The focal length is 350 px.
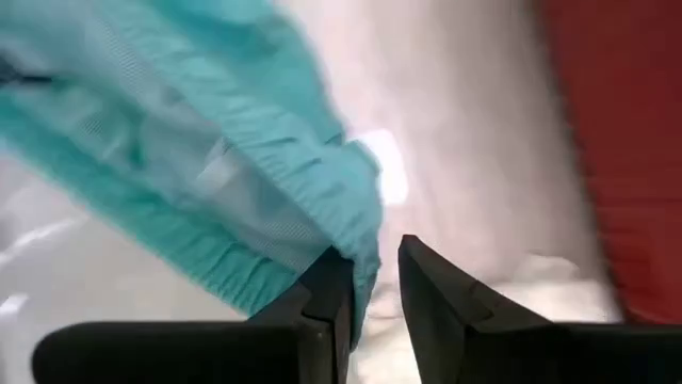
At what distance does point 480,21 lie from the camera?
426 mm

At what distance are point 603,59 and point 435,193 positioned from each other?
0.686 feet

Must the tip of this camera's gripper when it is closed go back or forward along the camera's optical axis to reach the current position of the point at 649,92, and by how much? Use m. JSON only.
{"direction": "forward", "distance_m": 0.179}

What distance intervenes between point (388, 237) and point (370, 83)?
7.41 inches

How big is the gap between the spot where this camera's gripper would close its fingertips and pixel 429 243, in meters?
0.314

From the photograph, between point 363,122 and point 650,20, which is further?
point 363,122

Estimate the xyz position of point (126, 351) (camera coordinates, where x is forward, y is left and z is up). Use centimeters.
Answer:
(3.5, 2.2, -1.6)

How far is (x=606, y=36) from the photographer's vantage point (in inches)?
12.44

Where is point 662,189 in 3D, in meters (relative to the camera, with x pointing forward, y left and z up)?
(0.304, -0.285, 0.004)

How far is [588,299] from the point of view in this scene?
371 mm

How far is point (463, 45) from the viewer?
0.424m

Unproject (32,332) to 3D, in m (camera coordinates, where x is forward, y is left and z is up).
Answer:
(0.387, 0.355, -0.158)

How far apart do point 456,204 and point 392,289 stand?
0.128 metres

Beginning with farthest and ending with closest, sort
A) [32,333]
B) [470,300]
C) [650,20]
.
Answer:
1. [32,333]
2. [650,20]
3. [470,300]

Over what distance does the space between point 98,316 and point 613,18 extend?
23.86 inches

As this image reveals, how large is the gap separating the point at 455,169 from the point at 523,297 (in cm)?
15.8

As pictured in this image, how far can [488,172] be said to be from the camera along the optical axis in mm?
413

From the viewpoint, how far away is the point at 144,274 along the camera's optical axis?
0.391 metres

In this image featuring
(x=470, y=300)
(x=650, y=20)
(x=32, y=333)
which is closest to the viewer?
(x=470, y=300)

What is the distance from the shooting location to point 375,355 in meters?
0.367

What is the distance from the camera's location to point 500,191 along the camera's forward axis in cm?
41.2

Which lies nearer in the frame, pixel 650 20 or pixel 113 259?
pixel 650 20

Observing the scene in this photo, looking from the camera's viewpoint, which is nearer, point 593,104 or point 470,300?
point 470,300

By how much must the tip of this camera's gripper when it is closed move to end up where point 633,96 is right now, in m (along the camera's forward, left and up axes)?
(0.196, -0.250, 0.106)

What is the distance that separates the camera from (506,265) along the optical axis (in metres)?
0.405

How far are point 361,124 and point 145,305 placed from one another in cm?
32.8

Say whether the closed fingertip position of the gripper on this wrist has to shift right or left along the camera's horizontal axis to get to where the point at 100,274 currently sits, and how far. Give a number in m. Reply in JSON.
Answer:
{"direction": "left", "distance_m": 0.291}
